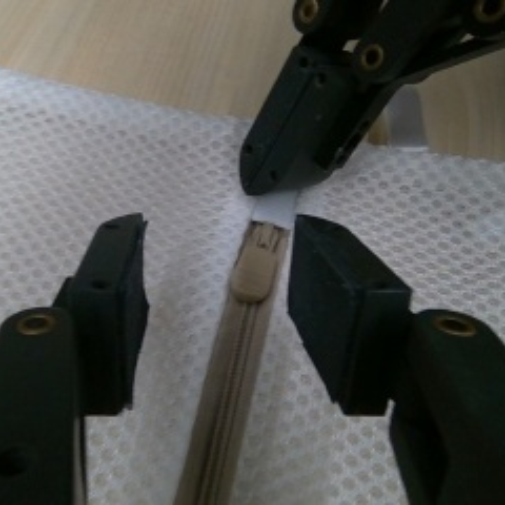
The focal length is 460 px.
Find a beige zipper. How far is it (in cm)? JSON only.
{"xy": [215, 436], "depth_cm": 11.0}
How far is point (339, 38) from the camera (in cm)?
11.0
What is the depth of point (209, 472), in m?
0.11
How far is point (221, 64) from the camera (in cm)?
16.3
